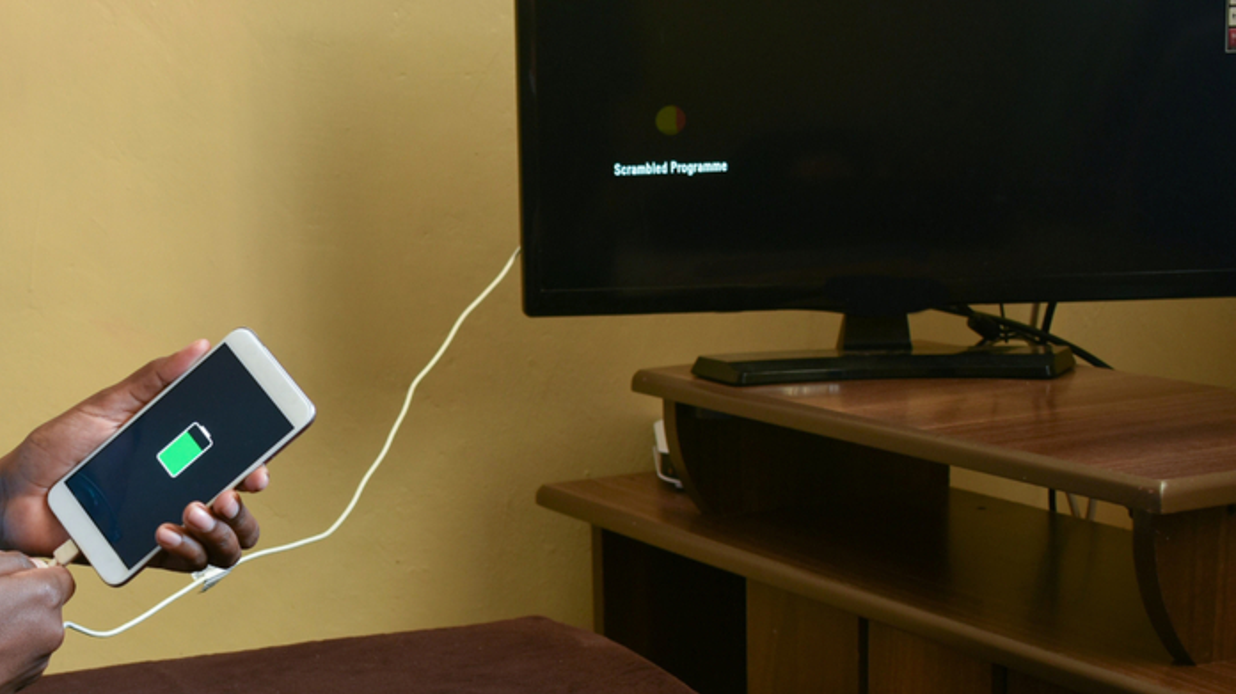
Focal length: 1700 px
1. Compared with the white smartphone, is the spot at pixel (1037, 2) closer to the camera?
No.
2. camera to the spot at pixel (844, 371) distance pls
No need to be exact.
About 1.09 m.
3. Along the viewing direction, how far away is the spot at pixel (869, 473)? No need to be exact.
About 1.16 m.
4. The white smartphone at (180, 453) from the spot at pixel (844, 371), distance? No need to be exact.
About 0.43 m.
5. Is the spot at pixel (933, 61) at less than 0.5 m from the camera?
No.
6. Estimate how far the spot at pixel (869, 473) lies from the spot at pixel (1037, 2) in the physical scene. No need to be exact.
About 0.33 m.
